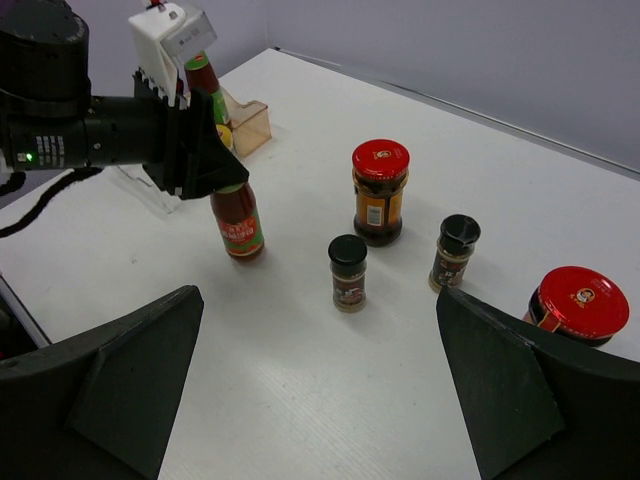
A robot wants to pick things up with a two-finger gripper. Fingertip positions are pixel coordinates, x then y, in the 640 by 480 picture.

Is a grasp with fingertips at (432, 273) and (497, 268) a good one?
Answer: No

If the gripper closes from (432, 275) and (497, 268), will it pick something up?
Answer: No

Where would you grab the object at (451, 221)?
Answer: [[427, 238], [484, 253]]

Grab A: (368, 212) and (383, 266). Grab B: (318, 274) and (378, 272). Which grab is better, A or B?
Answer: B

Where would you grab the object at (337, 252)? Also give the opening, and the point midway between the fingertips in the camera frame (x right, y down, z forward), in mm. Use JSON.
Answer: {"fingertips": [[320, 266], [375, 264]], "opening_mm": 60, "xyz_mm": [34, 30, 430]}

